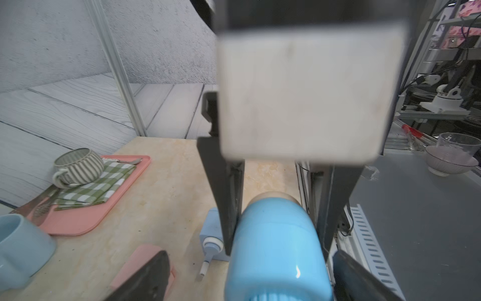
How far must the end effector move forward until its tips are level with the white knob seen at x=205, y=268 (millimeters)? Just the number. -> 123
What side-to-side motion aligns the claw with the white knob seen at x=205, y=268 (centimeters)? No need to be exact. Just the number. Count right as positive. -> -7
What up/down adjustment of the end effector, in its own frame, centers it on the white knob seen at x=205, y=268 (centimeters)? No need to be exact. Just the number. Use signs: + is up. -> -21
